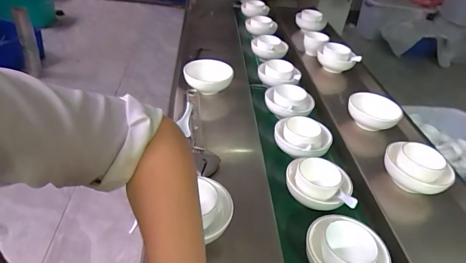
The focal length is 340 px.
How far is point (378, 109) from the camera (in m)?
0.768
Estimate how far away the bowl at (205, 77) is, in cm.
83.7
